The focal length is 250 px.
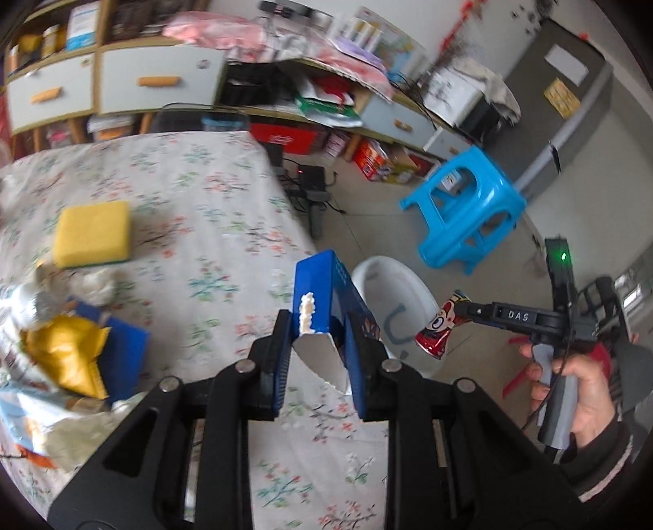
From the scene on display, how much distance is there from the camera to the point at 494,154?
125.9 cm

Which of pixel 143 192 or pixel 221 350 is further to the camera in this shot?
pixel 143 192

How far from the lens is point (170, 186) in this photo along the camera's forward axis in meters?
0.265

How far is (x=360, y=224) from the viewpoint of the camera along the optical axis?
0.904m

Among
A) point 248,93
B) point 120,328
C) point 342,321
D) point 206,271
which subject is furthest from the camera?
point 248,93

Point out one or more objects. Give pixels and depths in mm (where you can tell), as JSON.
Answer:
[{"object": "yellow packet", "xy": [65, 355]}, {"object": "torn blue carton", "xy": [327, 294], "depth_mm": 112}, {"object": "yellow sponge", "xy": [94, 235]}]

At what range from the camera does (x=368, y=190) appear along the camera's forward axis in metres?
1.065

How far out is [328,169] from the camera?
103.0 centimetres

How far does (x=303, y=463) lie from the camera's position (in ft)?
0.523

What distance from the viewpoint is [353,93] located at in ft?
2.804

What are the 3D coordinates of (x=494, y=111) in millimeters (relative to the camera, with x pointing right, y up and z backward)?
(1003, 820, -968)

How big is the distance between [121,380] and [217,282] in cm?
13.2

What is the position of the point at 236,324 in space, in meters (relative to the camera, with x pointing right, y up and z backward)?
(-0.072, -0.062, -0.214)

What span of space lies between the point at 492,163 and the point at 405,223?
474 millimetres

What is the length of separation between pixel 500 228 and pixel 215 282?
115.9cm

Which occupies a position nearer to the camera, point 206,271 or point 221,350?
point 221,350

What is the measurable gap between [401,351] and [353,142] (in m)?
0.934

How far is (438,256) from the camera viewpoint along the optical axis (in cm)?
92.8
